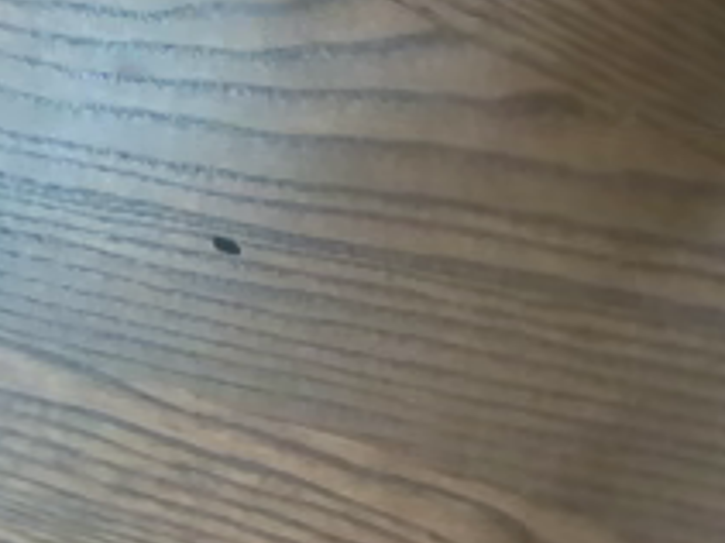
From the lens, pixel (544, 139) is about 13.7 inches away.
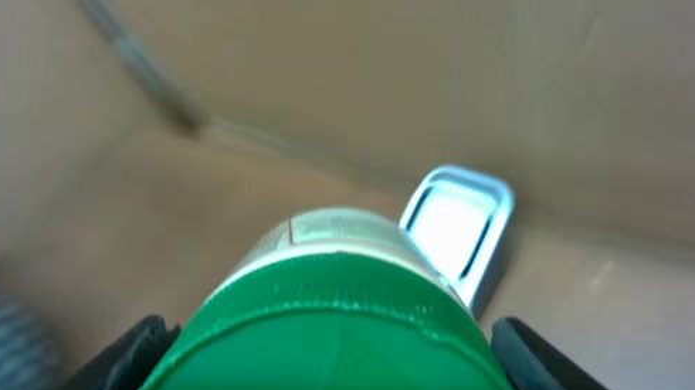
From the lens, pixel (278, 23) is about 18.0 inches away.
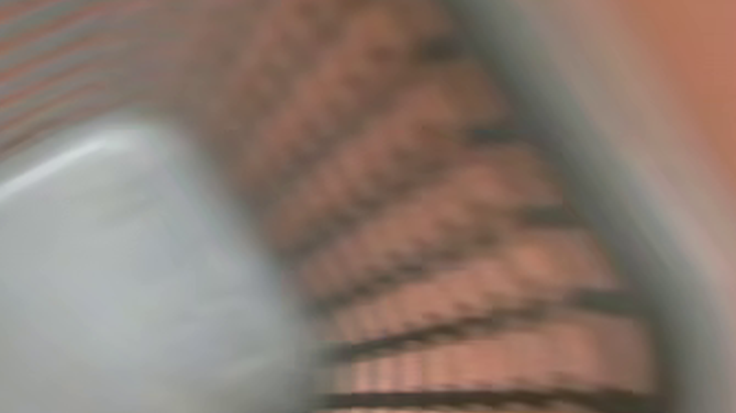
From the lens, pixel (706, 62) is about 24.2 inches away.
